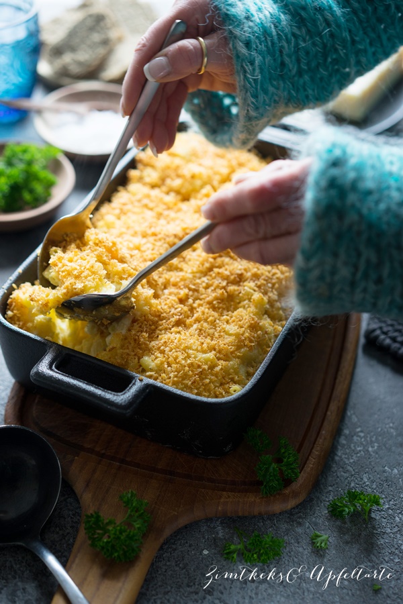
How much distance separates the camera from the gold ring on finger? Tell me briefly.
56.3 centimetres from the camera.
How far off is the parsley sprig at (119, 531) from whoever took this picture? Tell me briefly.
Roughly 51.5 centimetres from the viewpoint.
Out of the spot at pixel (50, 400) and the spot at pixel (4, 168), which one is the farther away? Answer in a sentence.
That's the spot at pixel (4, 168).
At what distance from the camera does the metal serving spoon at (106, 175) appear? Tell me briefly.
Looks like 58.1 centimetres.
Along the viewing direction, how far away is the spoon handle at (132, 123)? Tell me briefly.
Roughly 57.7 centimetres from the viewpoint.
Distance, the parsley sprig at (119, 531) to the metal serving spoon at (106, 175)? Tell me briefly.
About 23.1 centimetres apart.
